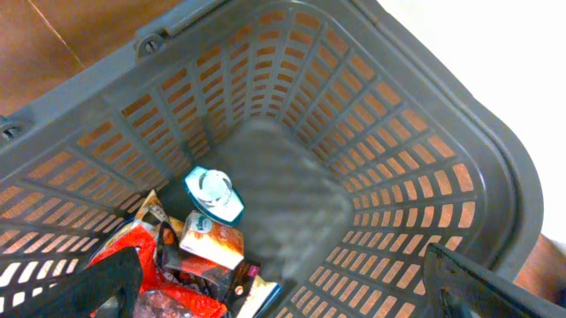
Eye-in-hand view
Query: From the camera, how far is the spot at (493, 120)?
Result: 225 millimeters
Query: If you measured from the camera, would the spot at (293, 298) or the spot at (461, 113) be closer?
Result: The spot at (461, 113)
Query: How far off is the spot at (343, 166) from whoever took this picture?
Result: 407 millimeters
Query: If you stretched a string from the spot at (320, 234) straight to the spot at (293, 298), how long would it be?
Result: 98 millimeters
